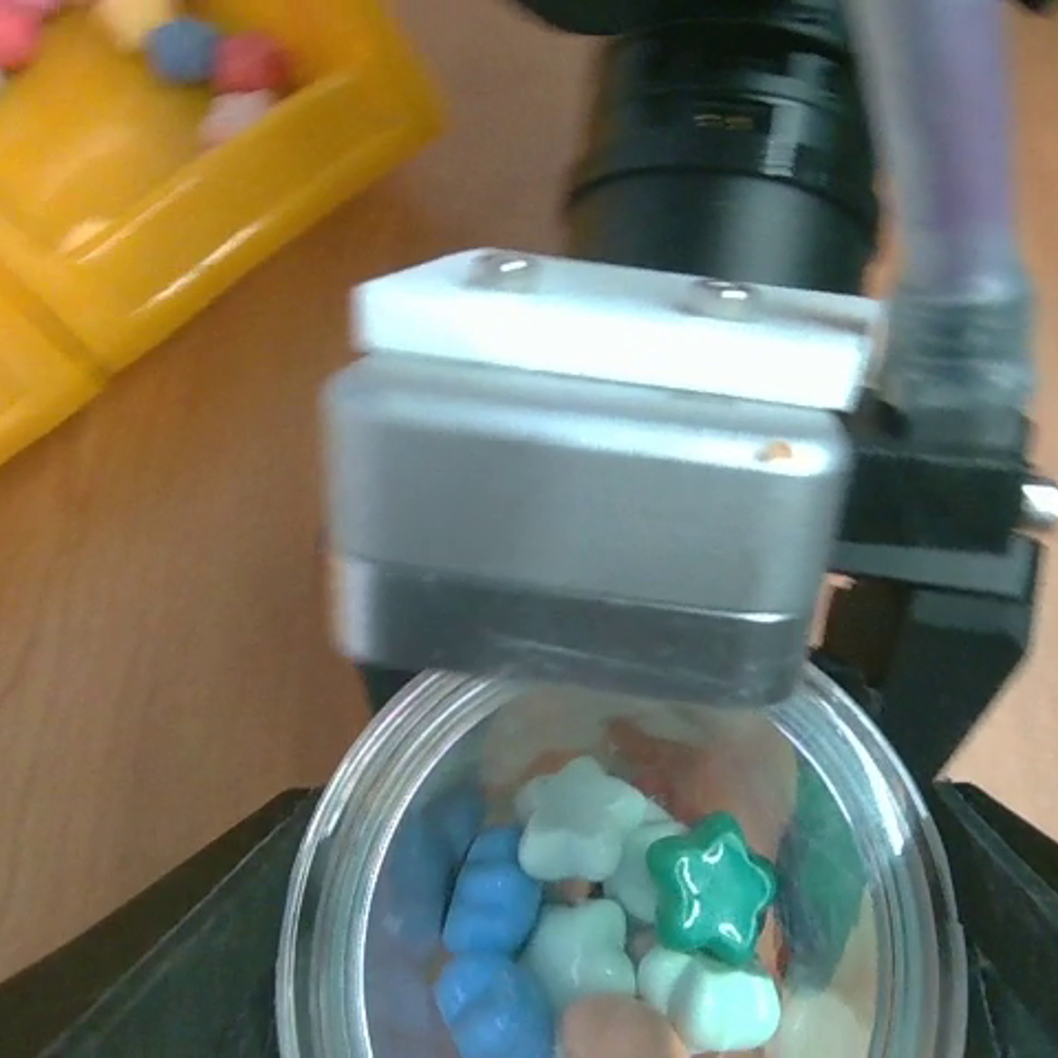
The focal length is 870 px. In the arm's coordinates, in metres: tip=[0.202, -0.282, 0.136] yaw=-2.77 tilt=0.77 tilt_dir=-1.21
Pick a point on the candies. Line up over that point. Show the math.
Candies: pixel (589, 937)
Spot straight below the gripper: (627, 840)
Error right in the image ≈ -0.007 m
Error up in the image ≈ -0.015 m
Image right, in the arm's axes = (cos(yaw), sin(yaw)) = (cos(-2.77), sin(-2.77)) = (-0.932, -0.363)
Image up, in the arm's axes = (-sin(yaw), cos(yaw)) = (0.363, -0.932)
Move = error right × image right + error up × image up = -0.007 × (-0.932, -0.363) + (-0.015) × (0.363, -0.932) = (0.001, 0.017) m
Target = tip + move = (0.202, -0.282) + (0.001, 0.017) = (0.203, -0.265) m
Distance to move = √(0.001² + 0.017²) = 0.017 m
Lined up before the move (within 0.02 m)? 0.017 < 0.02, so yes
